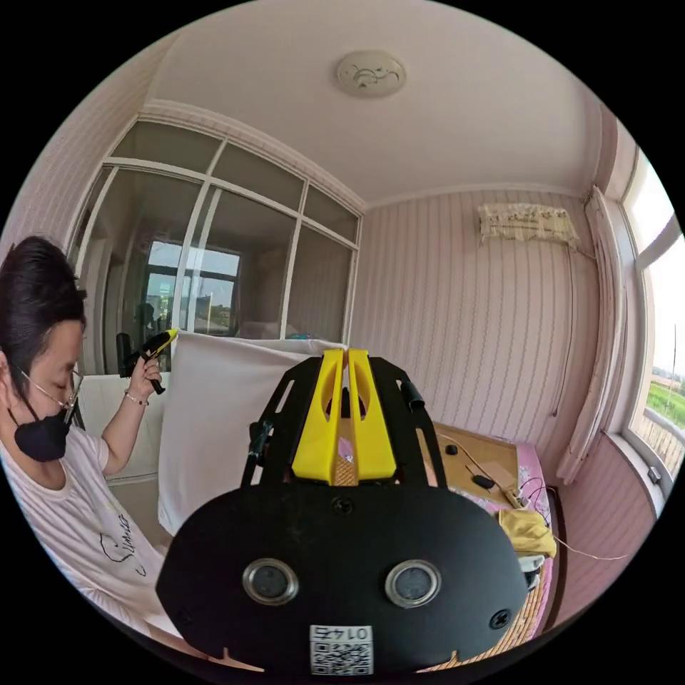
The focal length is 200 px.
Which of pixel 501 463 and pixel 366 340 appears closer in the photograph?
pixel 501 463

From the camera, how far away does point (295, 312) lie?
2.19 m

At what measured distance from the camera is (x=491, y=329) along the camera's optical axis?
1.54m

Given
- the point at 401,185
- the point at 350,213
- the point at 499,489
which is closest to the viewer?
the point at 499,489

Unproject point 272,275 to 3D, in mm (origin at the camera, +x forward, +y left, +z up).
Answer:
(1836, 718, 729)

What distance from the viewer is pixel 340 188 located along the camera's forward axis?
6.152 ft

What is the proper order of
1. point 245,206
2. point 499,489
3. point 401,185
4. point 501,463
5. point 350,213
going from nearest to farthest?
point 499,489 → point 501,463 → point 245,206 → point 401,185 → point 350,213

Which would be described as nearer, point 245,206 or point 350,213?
point 245,206

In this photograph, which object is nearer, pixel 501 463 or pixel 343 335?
pixel 501 463

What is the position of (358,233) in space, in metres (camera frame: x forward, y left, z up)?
(2.344, -0.178, 1.495)

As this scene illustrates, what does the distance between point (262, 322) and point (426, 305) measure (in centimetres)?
168.4

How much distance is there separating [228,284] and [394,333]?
177.9 centimetres

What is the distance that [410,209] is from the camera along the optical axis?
1904 mm

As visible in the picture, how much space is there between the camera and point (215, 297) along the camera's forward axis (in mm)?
1471

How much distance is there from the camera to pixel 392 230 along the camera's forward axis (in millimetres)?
2097

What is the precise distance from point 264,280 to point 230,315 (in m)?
0.47

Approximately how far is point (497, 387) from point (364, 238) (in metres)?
2.28

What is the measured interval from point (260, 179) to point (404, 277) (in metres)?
1.78

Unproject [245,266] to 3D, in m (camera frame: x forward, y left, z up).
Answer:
(1.600, 0.902, 0.751)

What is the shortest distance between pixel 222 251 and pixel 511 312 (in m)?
2.56

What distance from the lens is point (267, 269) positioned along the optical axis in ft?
5.83

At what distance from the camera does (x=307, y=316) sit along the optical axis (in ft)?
7.58

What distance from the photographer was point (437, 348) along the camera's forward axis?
1.93m
